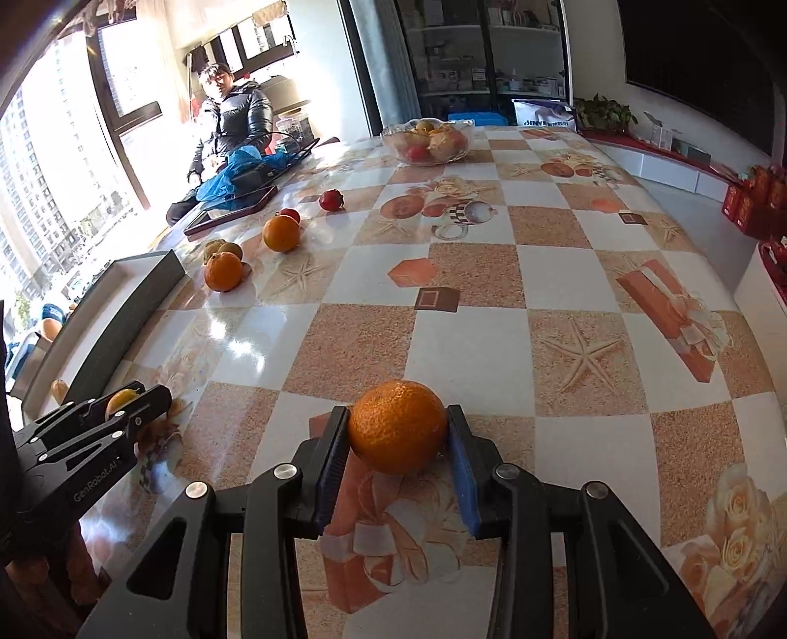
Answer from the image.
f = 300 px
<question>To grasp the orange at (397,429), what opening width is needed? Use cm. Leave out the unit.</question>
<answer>3.5</answer>
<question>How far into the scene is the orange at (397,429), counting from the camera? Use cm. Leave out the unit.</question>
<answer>9.6</answer>
